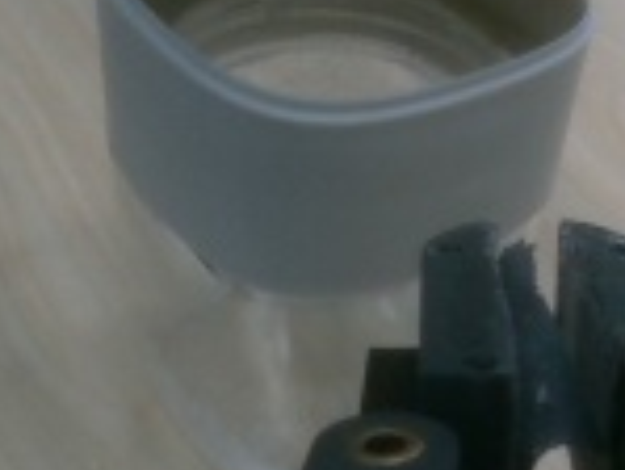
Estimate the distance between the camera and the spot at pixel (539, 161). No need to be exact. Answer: 148 mm
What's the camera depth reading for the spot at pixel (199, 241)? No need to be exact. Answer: 151 mm
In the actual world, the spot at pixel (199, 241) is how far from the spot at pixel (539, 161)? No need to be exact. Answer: 57 mm
